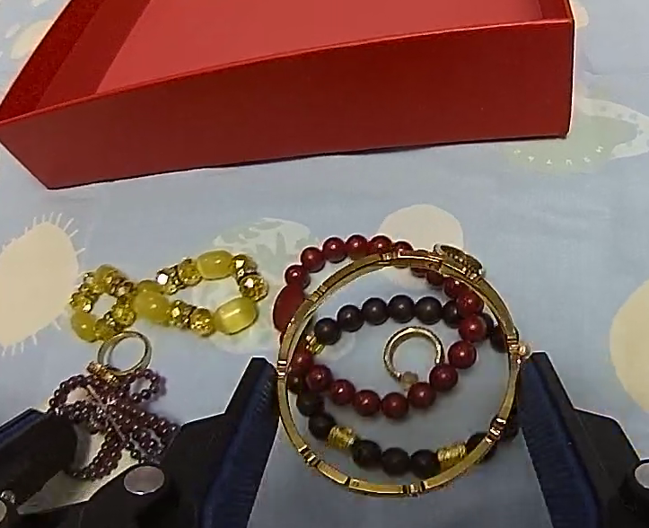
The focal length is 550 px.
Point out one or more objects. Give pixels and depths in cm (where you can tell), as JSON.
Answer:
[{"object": "red box", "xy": [308, 107], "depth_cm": 18.3}, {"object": "small ring", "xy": [416, 354]}, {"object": "red bead bracelet", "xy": [393, 404]}]

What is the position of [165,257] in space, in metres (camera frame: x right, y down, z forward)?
(-0.061, -0.002, 0.208)

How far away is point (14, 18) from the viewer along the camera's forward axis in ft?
1.36

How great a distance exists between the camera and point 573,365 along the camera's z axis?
141mm

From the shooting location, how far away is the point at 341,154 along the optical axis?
0.673 ft

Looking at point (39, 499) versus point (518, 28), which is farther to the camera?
point (39, 499)

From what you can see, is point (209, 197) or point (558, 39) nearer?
point (558, 39)

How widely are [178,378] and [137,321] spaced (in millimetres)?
31

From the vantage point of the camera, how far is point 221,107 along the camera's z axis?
0.619ft

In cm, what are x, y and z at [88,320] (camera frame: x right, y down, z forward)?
(-9.1, 2.2, 20.0)

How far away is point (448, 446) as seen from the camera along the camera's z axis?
0.462ft

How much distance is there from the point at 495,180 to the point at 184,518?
0.14 metres

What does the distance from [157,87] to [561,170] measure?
142 millimetres

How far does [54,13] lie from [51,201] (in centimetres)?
23.2

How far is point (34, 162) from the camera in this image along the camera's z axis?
234 mm

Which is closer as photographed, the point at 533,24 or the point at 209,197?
the point at 533,24

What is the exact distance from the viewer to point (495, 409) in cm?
14.3

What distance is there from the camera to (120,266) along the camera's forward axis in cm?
21.3
